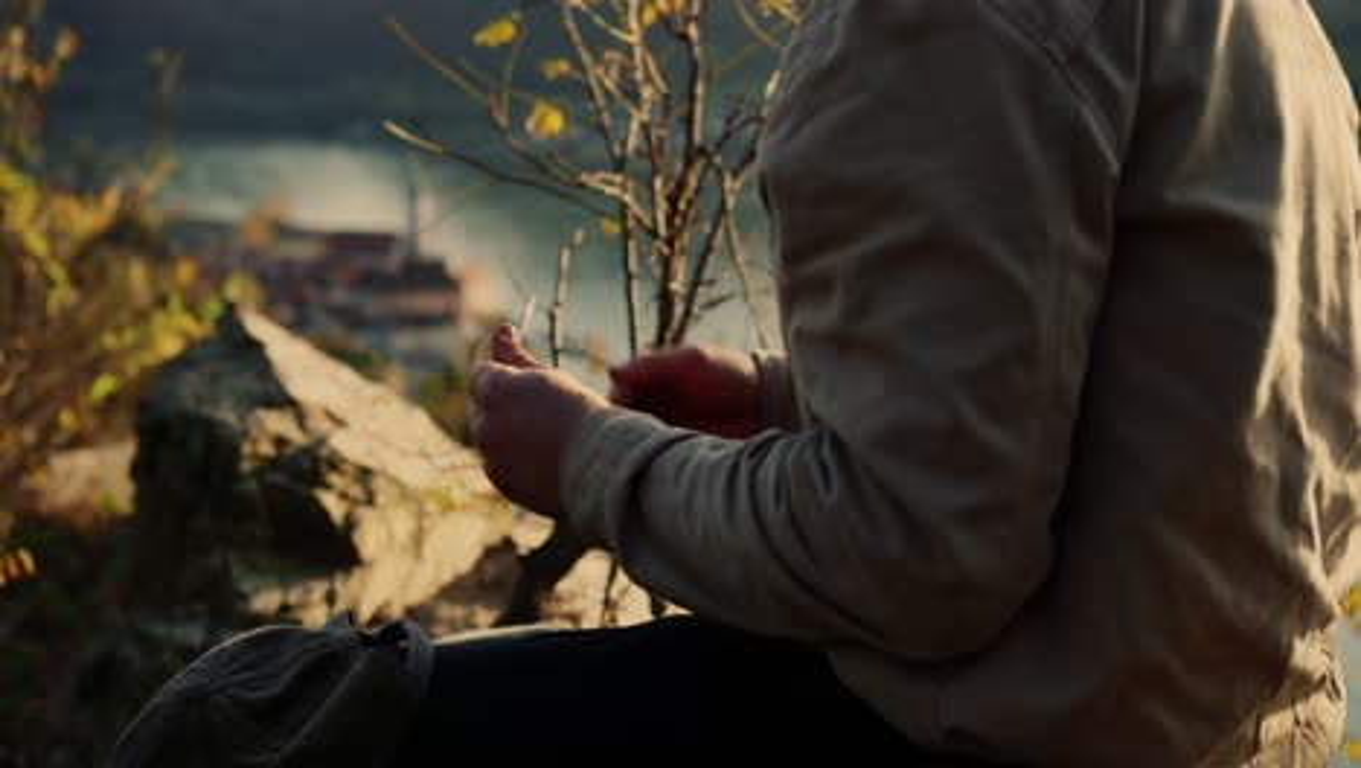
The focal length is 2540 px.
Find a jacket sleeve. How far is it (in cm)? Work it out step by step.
Location: (777, 391)
Edge pixels: (766, 350), (786, 429)
Span in the image = √((786 - 766)² + (429 - 350)²) = 81 px
Physical span ≈ 5.0 cm
Distance = focal length · physical span / span in the image = 2540 · 5.0 / 81 = 156.8 cm
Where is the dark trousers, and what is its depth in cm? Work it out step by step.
Location: (644, 699)
Edge pixels: (428, 693), (964, 763)
Span in the image = √((964 - 428)² + (763 - 693)²) = 541 px
Physical span ≈ 29.6 cm
Distance = focal length · physical span / span in the image = 2540 · 29.6 / 541 = 139.0 cm
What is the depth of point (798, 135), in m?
1.271
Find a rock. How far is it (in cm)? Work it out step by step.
Location: (298, 487)
Edge pixels: (138, 440), (504, 539)
Span in the image = √((504 - 138)² + (539 - 440)²) = 379 px
Physical span ≈ 35.4 cm
Distance = focal length · physical span / span in the image = 2540 · 35.4 / 379 = 237.2 cm
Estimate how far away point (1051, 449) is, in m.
1.245
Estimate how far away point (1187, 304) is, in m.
1.263
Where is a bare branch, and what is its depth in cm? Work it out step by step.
Location: (562, 295)
Edge pixels: (553, 365), (577, 231)
Span in the image = √((577 - 553)² + (365 - 231)²) = 136 px
Physical span ≈ 11.7 cm
Distance = focal length · physical span / span in the image = 2540 · 11.7 / 136 = 218.5 cm
